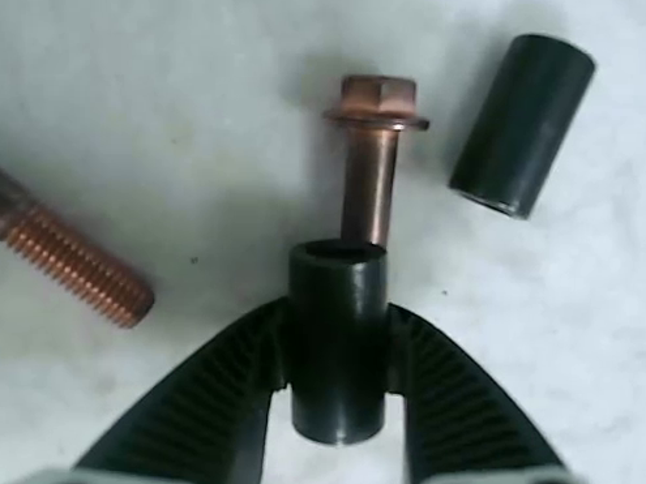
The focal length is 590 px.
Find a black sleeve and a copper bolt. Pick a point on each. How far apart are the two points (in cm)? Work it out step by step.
Black sleeve: pixel (338, 286), depth ≈ 10.7 cm
Copper bolt: pixel (373, 157), depth ≈ 12.0 cm
Difference in the image plane ≈ 2.6 cm
Depth difference = 12.0 - 10.7 = 1.3 cm
Distance = √(difference in the image plane² + depth difference²) = √(2.6² + 1.3²) = 2.9 cm
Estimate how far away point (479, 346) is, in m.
0.14
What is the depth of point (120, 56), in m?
0.11
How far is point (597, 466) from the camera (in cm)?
15.4
